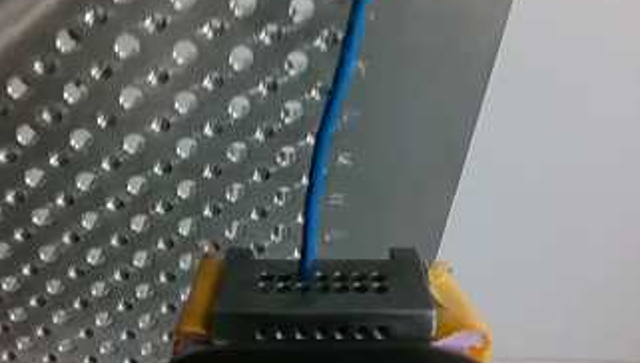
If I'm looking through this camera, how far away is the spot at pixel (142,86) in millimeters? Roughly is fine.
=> 221
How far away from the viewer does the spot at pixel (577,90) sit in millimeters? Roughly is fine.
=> 236
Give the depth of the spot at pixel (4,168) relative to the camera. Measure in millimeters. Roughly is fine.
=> 239
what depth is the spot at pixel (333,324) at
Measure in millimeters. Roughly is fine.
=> 108
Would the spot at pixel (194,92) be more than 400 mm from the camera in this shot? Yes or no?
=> No.
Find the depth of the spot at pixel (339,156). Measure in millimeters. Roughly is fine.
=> 241
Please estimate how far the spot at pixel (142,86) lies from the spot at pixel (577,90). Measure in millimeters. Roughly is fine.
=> 166
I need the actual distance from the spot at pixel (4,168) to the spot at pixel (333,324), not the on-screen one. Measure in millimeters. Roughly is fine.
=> 185
